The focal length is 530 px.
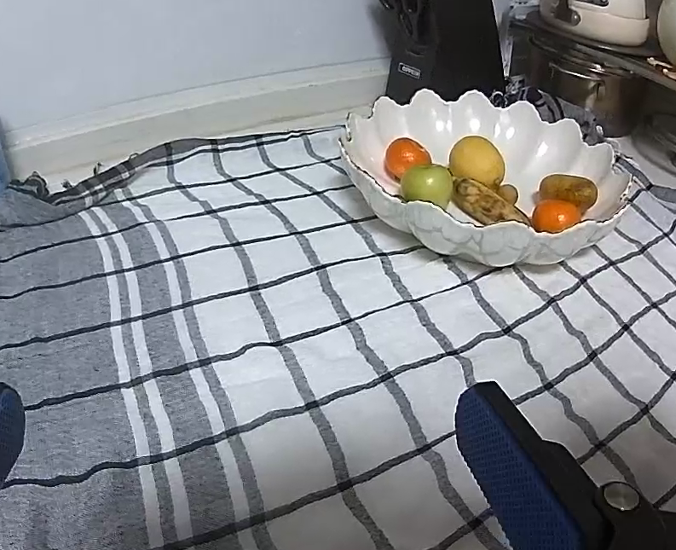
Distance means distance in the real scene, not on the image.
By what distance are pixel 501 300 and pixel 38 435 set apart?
35.2cm

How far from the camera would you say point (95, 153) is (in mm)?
566

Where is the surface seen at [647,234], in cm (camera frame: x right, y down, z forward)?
(33.2, -3.5, 48.7)

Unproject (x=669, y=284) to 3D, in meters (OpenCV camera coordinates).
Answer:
(0.321, 0.015, 0.430)

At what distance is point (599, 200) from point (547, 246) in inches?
5.39

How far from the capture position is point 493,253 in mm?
403

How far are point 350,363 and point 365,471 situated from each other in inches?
3.33

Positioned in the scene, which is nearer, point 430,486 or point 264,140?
point 430,486

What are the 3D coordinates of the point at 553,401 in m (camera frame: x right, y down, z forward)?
(0.149, 0.086, 0.330)

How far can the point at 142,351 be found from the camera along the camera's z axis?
1.148 ft

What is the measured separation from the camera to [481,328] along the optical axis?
0.383 m

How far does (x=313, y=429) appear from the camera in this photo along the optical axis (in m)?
0.310

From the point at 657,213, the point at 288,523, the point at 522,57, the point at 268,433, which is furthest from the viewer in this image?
the point at 522,57

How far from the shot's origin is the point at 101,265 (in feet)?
1.380

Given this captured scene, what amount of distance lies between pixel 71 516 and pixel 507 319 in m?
0.328

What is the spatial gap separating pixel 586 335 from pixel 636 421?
85mm

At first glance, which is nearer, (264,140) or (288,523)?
(288,523)

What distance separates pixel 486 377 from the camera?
1.136 feet

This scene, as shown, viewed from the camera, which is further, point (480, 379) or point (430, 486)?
point (480, 379)

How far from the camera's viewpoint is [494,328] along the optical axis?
384 millimetres

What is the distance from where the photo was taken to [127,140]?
22.74 inches

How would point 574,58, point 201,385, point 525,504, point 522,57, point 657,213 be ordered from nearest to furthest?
1. point 525,504
2. point 201,385
3. point 657,213
4. point 574,58
5. point 522,57

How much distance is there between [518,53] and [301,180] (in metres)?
0.445
